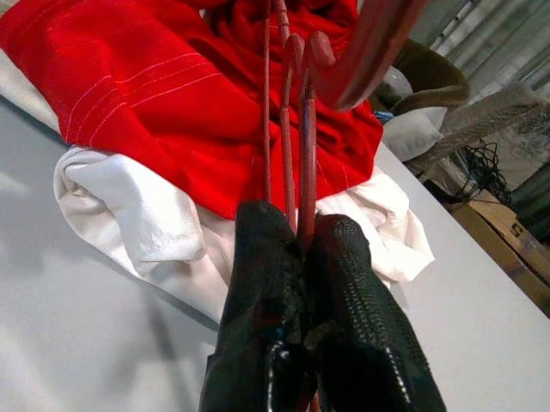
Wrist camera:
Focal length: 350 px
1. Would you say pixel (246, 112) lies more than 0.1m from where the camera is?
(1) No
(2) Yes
(2)
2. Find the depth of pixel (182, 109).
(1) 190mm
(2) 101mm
(1)
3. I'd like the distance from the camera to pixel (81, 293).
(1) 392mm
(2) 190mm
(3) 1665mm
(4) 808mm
(2)
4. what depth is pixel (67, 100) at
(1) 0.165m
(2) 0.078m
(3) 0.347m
(1)
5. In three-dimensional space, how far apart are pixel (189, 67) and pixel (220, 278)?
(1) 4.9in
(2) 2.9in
(1)
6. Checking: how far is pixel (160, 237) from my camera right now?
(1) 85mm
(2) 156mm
(2)
